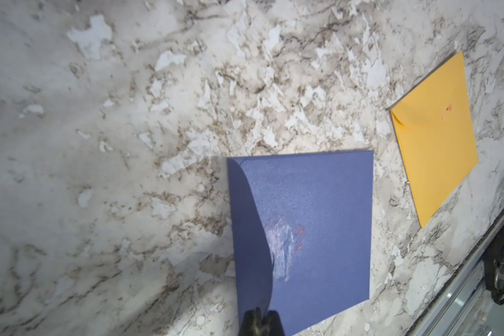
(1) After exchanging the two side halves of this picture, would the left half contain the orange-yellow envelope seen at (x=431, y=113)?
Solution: Yes
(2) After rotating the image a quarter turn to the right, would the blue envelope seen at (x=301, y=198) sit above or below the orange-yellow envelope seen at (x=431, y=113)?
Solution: Above
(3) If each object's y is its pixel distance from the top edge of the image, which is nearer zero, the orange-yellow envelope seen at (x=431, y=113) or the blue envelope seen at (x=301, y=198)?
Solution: The orange-yellow envelope
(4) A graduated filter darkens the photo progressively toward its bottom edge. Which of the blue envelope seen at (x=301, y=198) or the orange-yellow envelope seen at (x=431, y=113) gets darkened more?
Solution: The blue envelope
